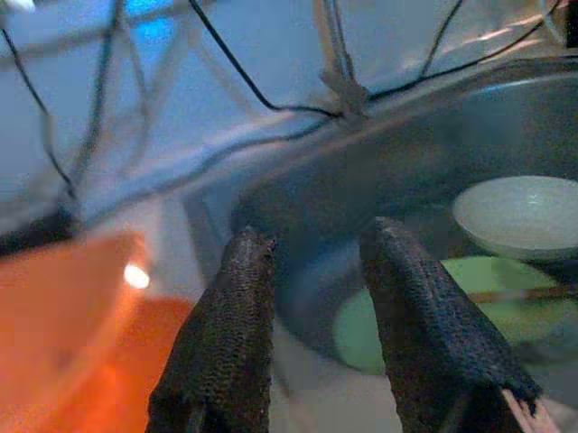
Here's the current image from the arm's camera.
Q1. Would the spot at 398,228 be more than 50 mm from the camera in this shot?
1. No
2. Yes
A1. 2

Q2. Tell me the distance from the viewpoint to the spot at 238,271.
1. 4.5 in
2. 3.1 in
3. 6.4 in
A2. 2

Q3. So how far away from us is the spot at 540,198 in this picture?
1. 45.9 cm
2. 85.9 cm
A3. 1

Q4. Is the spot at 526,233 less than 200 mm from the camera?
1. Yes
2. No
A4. 2

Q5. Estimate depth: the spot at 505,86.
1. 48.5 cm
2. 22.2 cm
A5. 1

